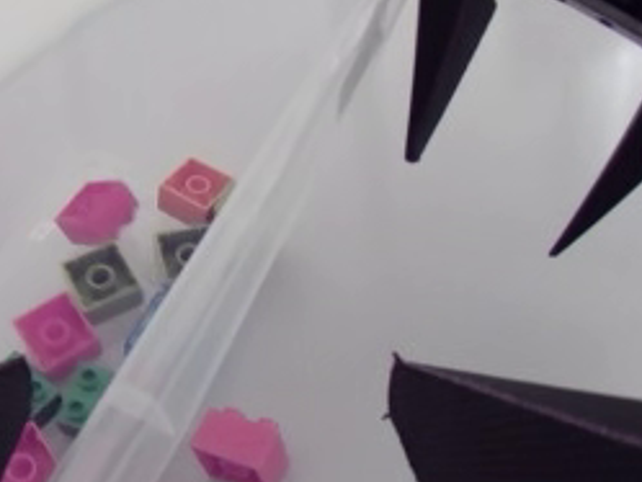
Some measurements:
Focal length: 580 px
farther from camera (pixel column 442, row 83 vs pixel column 19, row 228)	Pixel column 19, row 228
the red brick at column 238, row 452 distance from pixel column 19, row 228	270 mm
Distance (pixel column 442, row 83, pixel column 475, row 253)	131 mm
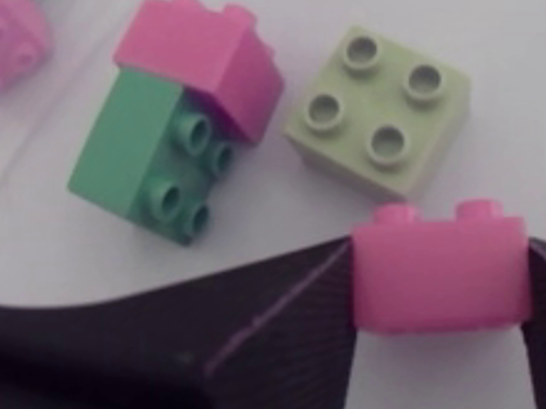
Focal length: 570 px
farther from camera (the light green brick at column 382, row 110 vs the red brick at column 440, row 268)	The light green brick
the red brick at column 440, row 268 distance from the light green brick at column 382, row 110	41 mm
Distance (pixel column 128, row 58, pixel column 432, row 337)	95 mm
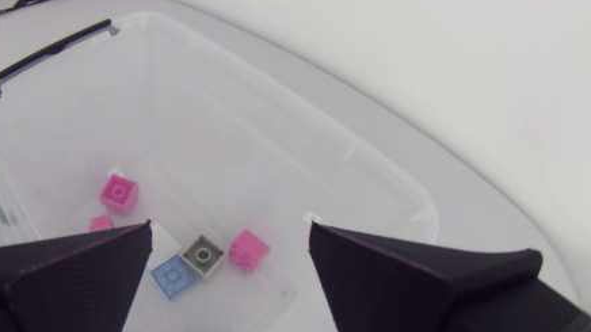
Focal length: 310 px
farther from camera (pixel column 407, row 4 vs the blue brick at column 172, row 277)	Pixel column 407, row 4
pixel column 449, row 4 distance from the blue brick at column 172, row 277	479 mm
Distance (pixel column 346, row 300, pixel column 82, row 190)	310 mm
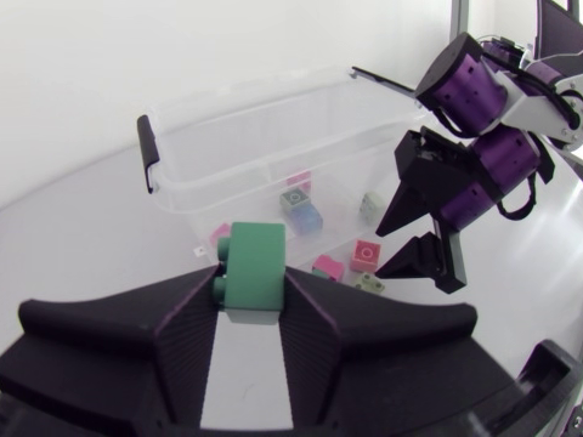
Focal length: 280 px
farther from camera (pixel column 222, row 407 vs the green brick at column 256, row 255)	Pixel column 222, row 407
the green brick at column 256, row 255 distance from pixel column 186, row 232	301 mm
Distance (pixel column 334, row 278, pixel column 270, row 407)	145 mm
